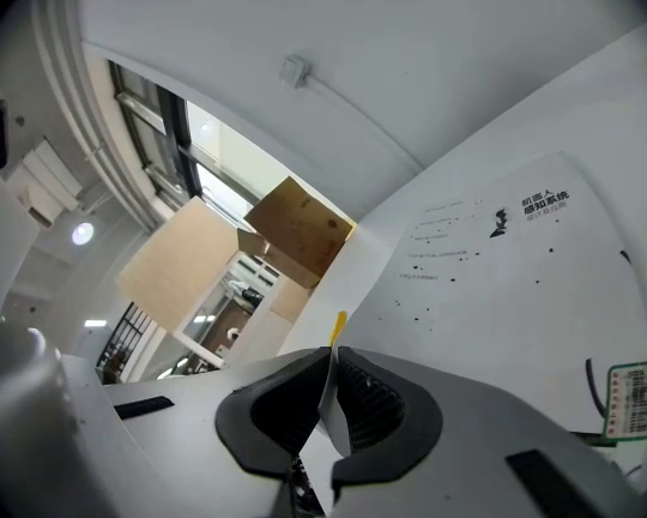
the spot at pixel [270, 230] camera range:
749 mm
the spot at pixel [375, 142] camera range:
494 mm
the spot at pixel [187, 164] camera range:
1704 mm
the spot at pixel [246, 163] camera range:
1376 mm
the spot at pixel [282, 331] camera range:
1417 mm
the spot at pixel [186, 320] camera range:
1121 mm
